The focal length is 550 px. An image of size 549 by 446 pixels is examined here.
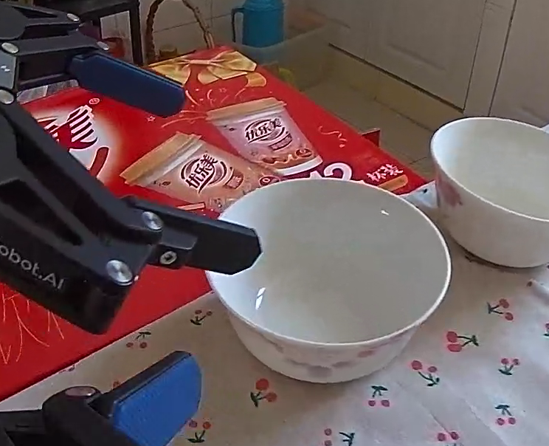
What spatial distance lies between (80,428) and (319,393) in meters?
0.175

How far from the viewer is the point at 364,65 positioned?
1656mm

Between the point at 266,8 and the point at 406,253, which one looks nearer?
the point at 406,253

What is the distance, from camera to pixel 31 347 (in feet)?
0.961

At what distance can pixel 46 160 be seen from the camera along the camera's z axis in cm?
14.0

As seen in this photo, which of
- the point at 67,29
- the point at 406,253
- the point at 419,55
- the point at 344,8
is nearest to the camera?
the point at 67,29

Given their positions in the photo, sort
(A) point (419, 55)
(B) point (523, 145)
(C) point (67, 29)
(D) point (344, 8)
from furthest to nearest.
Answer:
(D) point (344, 8) → (A) point (419, 55) → (B) point (523, 145) → (C) point (67, 29)

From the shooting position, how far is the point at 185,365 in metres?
0.124

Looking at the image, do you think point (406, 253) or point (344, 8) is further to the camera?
point (344, 8)

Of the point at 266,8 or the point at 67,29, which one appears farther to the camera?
the point at 266,8

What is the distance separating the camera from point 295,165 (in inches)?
17.05

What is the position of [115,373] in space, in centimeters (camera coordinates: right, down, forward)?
(-7.9, 7.1, 25.1)

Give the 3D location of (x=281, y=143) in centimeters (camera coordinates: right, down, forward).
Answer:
(0.5, -6.6, 45.9)

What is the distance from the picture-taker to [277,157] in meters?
0.443

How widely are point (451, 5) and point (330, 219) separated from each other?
1.252m

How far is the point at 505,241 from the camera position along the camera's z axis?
0.276m

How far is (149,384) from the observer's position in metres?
0.109

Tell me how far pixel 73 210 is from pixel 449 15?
1.404 metres

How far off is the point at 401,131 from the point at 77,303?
1.508m

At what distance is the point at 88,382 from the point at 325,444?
0.380 ft

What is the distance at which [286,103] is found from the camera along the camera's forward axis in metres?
0.512

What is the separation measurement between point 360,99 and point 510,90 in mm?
525

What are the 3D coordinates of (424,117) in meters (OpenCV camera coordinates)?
(0.430, -0.311, 1.538)
